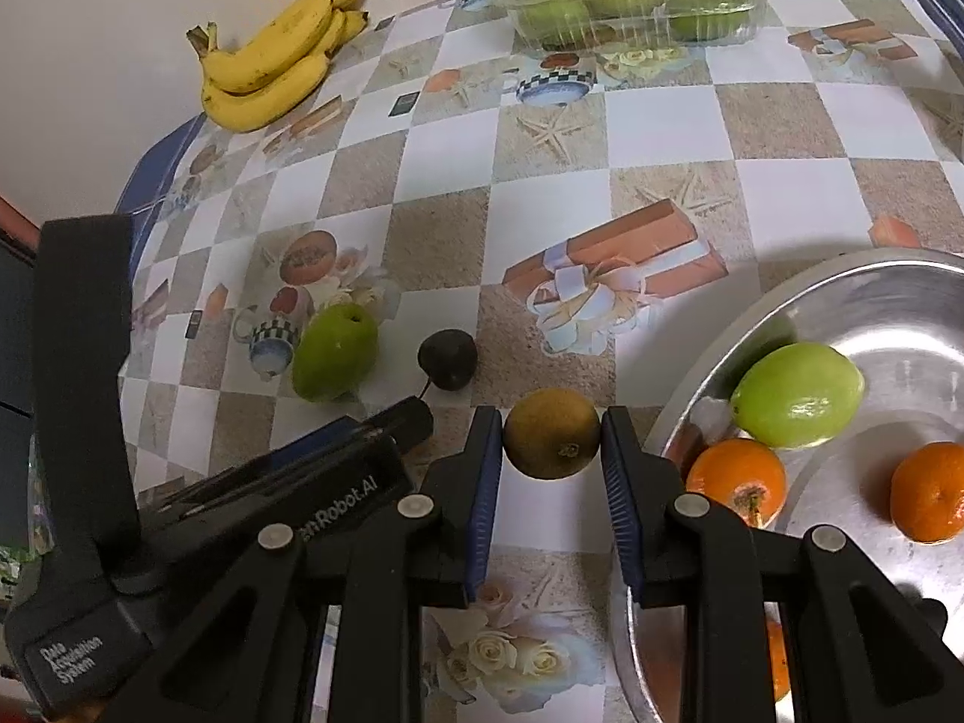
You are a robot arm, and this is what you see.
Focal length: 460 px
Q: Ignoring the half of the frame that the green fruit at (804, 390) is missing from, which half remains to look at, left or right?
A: right
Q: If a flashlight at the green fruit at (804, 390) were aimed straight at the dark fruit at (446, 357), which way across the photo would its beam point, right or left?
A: left
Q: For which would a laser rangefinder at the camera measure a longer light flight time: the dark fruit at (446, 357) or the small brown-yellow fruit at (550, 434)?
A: the dark fruit
